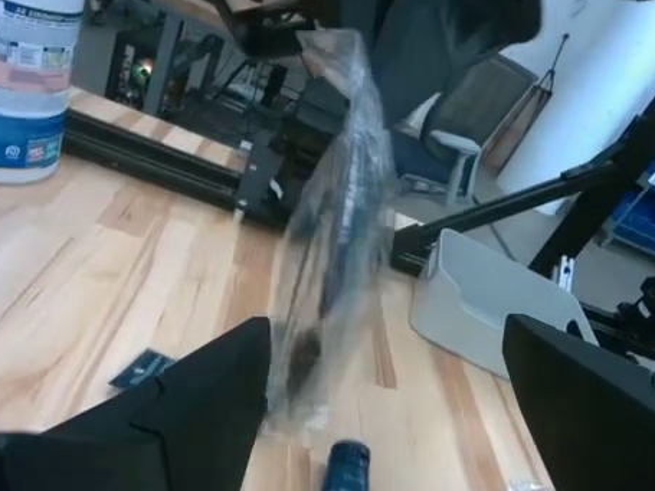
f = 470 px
Question: How far into the scene is the surface at [79, 363], counting from the camera?
A. 113 mm
B. 323 mm
C. 192 mm
Answer: B

Question: Out of the surface at [242, 105] and the surface at [74, 314], which is closer in?
A. the surface at [74, 314]
B. the surface at [242, 105]
Answer: A

Question: So how far away from us is the surface at [400, 337] in this picture?
A. 260 mm
B. 497 mm
Answer: B

Question: Any idea how far the surface at [484, 442] is from the surface at [26, 300]?
A. 214 mm
B. 394 mm
Answer: B

Question: What's the camera's distance to the surface at [484, 442]?
A. 80 mm
B. 239 mm
C. 415 mm
D. 138 mm
Answer: C

Question: Not the pixel distance, the real one: how far is the surface at [242, 105] from the surface at [74, 314]?
A. 2617 mm
B. 1435 mm
C. 787 mm
D. 4772 mm
Answer: A

Question: Please verify whether the lens is less than 100 mm from the surface at [26, 300].
A. Yes
B. No
Answer: B

Question: How far does the surface at [400, 337] sit from the surface at [79, 363]?
A. 186 mm
B. 302 mm
Answer: B

